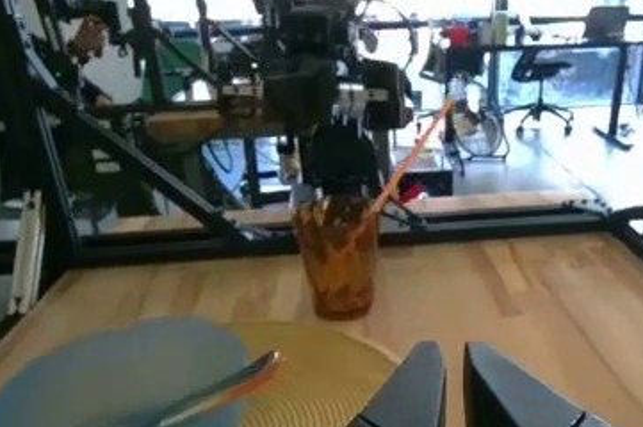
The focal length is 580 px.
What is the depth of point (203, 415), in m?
0.379
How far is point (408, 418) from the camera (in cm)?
7.5
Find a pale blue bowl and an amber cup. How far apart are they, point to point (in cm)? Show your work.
Pale blue bowl: pixel (123, 369), depth ~ 46.4 cm
Amber cup: pixel (333, 221), depth ~ 57.5 cm
Gap across the image ~ 20.1 cm
Depth gap = 57.5 - 46.4 = 11.1 cm
Total distance = sqrt(gap across the image**2 + depth gap**2) = sqrt(20.1**2 + 11.1**2) = 23.0 cm
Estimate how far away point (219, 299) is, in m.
0.652
